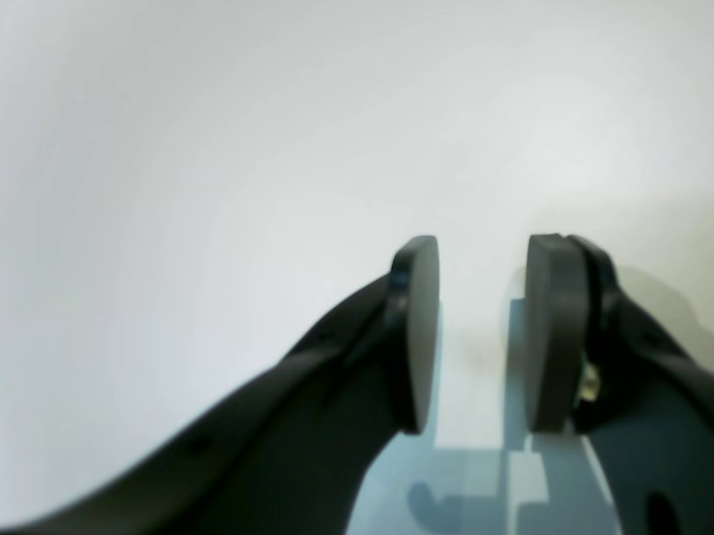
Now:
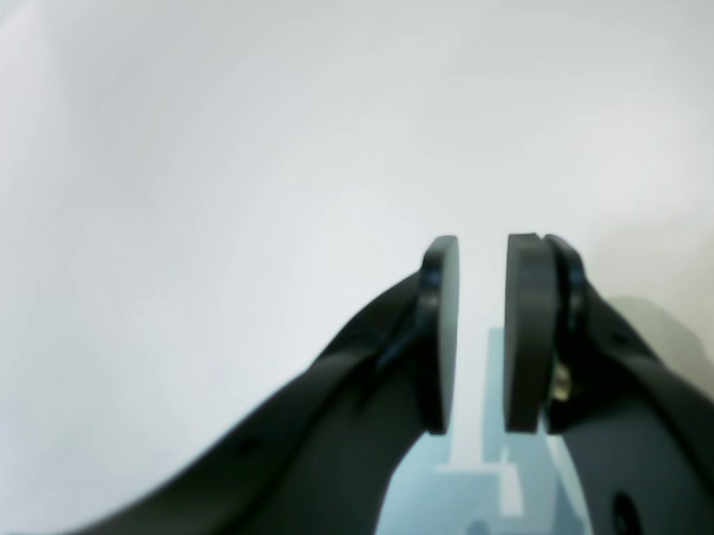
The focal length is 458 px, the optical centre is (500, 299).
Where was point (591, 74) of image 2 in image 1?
[400, 18]
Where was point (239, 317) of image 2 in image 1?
[35, 341]
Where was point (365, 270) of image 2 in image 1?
[172, 269]
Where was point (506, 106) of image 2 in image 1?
[310, 63]
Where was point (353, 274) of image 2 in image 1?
[158, 275]
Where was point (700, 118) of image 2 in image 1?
[522, 58]
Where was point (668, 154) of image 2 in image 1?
[491, 102]
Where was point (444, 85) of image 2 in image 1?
[237, 45]
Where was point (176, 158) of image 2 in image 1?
out of view
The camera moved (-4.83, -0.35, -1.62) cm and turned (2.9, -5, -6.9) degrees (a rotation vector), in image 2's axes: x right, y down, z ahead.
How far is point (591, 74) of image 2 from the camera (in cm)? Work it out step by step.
In image 1: (400, 18)
Lens distortion: small
Corrected for the turn = (400, 18) rotated by (-2.9, 5, 6.9) degrees = (475, 45)
Shift in x = 475 - 591 = -116 px
Pixels from centre = 475 - 500 = -25 px
Depth = (focal length · move right - pixels from centre · move ahead) / shift = (458 · (-4.83) - (-25) · (-1.62)) / (-116) = (-2212.14 - 40.5) / (-116) = -2252.64 / (-116) = 19.4 cm
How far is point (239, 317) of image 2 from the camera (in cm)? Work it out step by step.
In image 1: (35, 341)
Lens distortion: too large to triangulate
Depth by eye ≈ 20.5 cm
